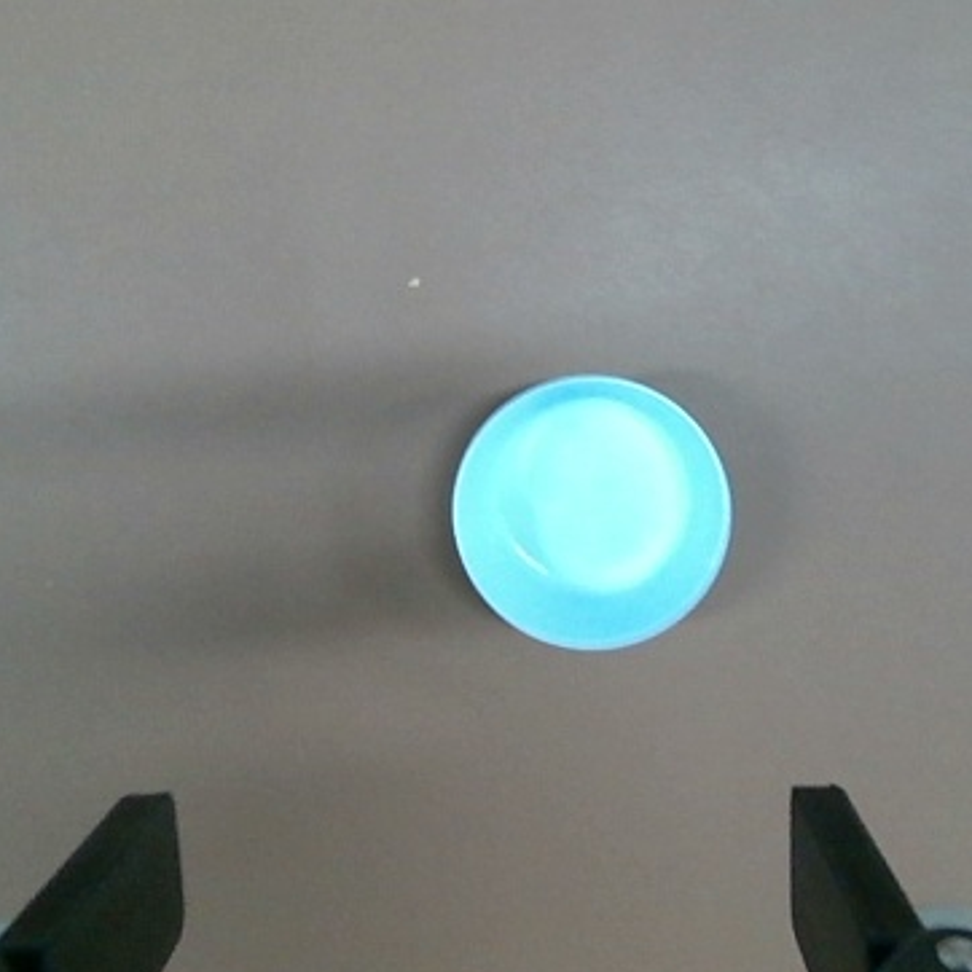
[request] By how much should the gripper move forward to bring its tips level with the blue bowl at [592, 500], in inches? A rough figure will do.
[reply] That'd be 13 in.
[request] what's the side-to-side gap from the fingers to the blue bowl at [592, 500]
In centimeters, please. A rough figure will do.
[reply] From here, 3 cm right.
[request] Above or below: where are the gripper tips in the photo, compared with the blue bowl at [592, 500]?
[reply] The gripper tips appear below the blue bowl at [592, 500] in the photo.
